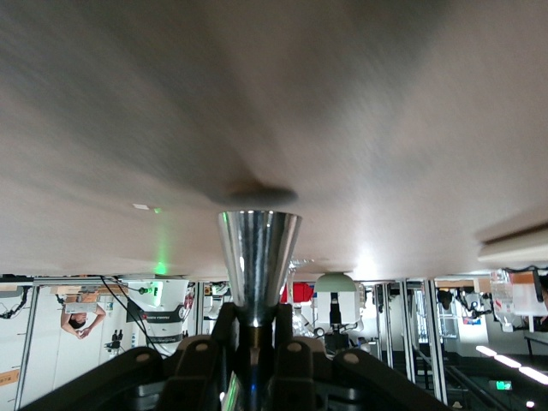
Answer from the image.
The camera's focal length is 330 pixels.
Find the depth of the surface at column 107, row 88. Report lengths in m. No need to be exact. 0.07
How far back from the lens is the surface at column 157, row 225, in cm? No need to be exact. 22
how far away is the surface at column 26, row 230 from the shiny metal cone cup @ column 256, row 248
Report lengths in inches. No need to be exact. 7
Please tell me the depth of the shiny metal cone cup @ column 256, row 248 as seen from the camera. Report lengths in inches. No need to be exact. 5
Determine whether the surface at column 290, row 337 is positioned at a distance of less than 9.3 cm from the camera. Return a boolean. false
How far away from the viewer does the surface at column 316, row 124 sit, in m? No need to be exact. 0.08
